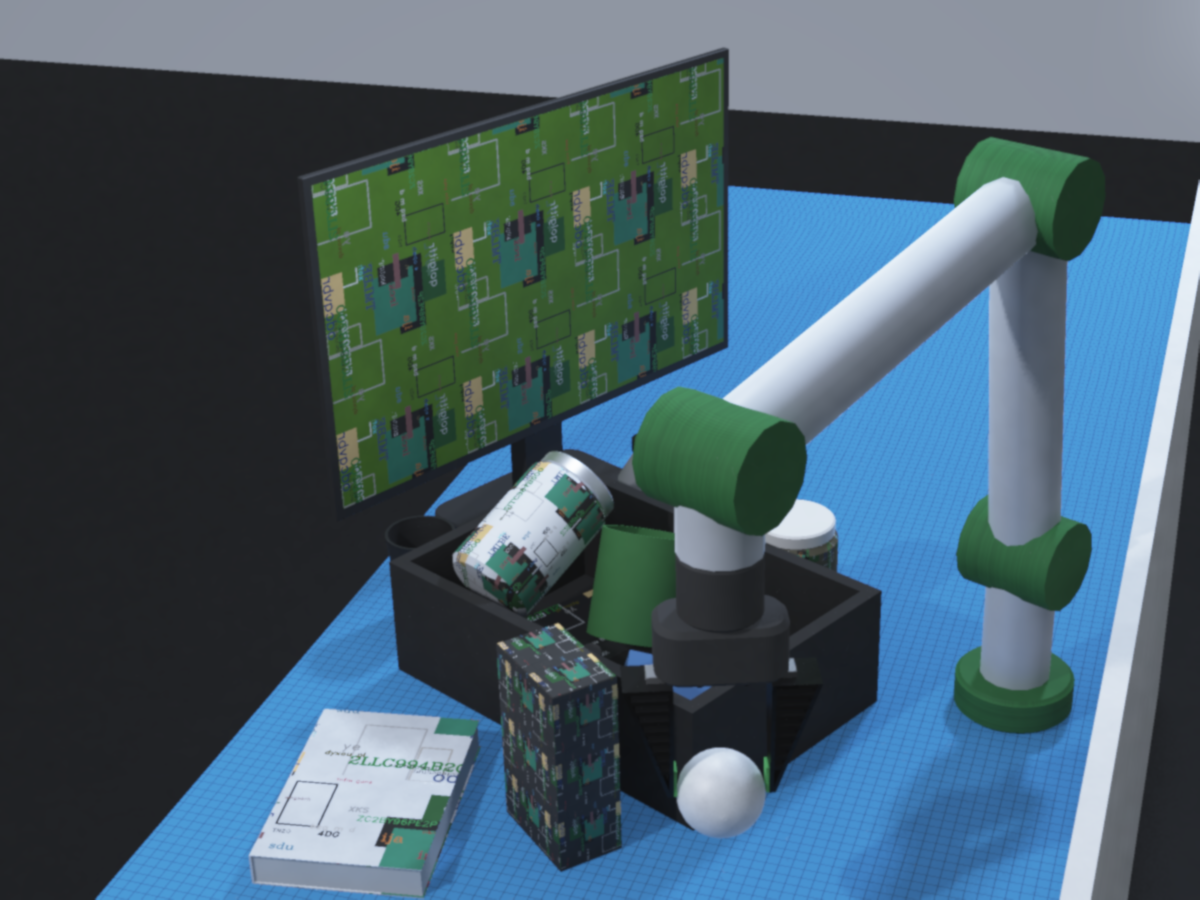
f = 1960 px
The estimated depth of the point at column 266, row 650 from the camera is 3.51 m.
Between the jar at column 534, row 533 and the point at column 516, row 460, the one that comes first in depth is the jar at column 534, row 533.
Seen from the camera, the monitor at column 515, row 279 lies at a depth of 2.03 m.
